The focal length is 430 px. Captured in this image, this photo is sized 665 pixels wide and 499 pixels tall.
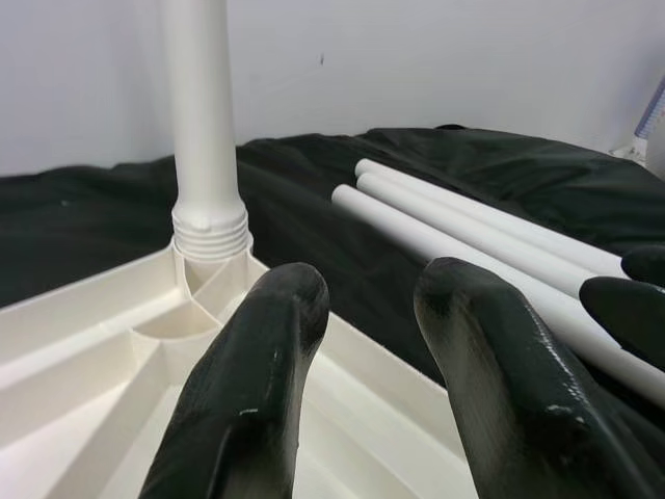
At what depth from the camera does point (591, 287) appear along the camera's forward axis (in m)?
0.166

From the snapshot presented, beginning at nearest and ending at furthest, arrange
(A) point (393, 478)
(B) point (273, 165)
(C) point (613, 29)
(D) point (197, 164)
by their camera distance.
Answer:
(A) point (393, 478) → (D) point (197, 164) → (B) point (273, 165) → (C) point (613, 29)

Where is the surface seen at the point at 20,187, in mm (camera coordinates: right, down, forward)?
(-300, -58, 389)

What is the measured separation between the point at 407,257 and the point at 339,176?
17.4cm

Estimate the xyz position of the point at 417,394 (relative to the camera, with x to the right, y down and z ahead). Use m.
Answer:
(0.046, 0.081, 0.229)

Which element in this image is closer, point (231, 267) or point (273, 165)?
point (231, 267)

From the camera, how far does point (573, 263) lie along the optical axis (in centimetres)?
36.1

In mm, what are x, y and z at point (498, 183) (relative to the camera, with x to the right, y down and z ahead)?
(225, -90, 565)

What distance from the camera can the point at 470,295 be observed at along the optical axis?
7.3 centimetres

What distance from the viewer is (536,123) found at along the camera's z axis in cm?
85.9

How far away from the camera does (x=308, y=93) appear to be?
56.0cm

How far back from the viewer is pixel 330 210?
42.7 cm

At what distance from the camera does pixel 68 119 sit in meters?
0.395

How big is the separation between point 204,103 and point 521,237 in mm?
305

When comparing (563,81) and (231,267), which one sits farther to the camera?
(563,81)

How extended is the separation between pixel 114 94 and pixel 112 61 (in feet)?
0.097

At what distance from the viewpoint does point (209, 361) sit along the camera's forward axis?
0.211 ft

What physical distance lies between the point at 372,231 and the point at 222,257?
0.165 metres

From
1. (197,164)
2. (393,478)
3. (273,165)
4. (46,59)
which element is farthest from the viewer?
(273,165)

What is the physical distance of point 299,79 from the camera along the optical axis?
1.786ft

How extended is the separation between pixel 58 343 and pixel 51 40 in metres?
0.276

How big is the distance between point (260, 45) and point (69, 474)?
469 mm

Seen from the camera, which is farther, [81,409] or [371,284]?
[371,284]
